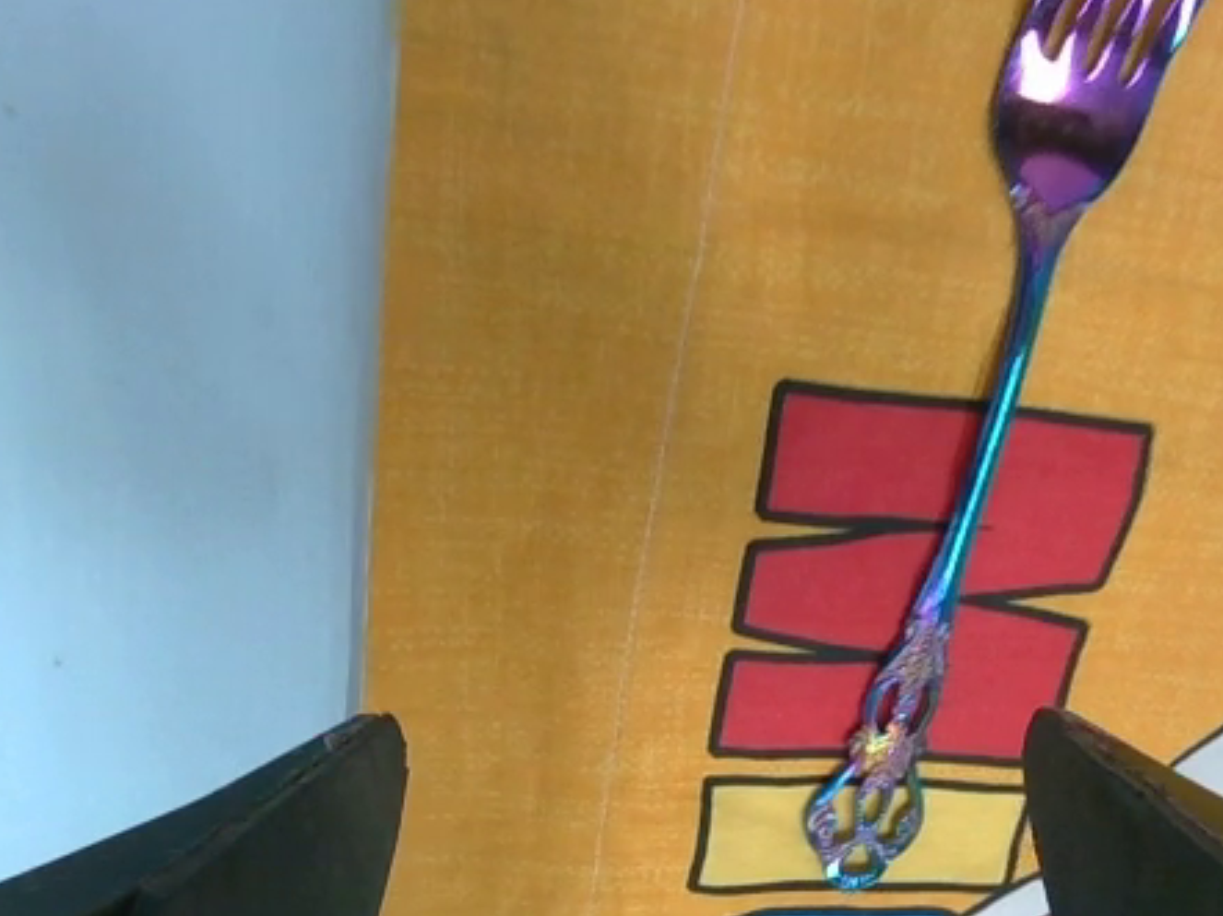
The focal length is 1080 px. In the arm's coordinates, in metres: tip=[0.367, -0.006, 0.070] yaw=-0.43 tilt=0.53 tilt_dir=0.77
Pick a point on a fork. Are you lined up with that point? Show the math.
Fork: at (980, 463)
Going straight down, the gripper lands at: (655, 609)
Gap right in the image ≈ 0.058 m
Gap up in the image ≈ 0.024 m
Image right, in the arm's axes = (cos(yaw), sin(yaw)) = (cos(-0.43), sin(-0.43)) = (0.909, -0.417)
Image up, in the arm's axes = (-sin(yaw), cos(yaw)) = (0.417, 0.909)
Move = gap right × image right + gap up × image up = 0.058 × (0.909, -0.417) + 0.024 × (0.417, 0.909) = (0.063, -0.002) m
New position = tip + move = (0.367, -0.006) + (0.063, -0.002) = (0.430, -0.008) m
Distance to move = √(0.063² + (-0.002)²) = 0.063 m
Lined up (within 0.02 m)? 0.063 ≥ 0.02, so no
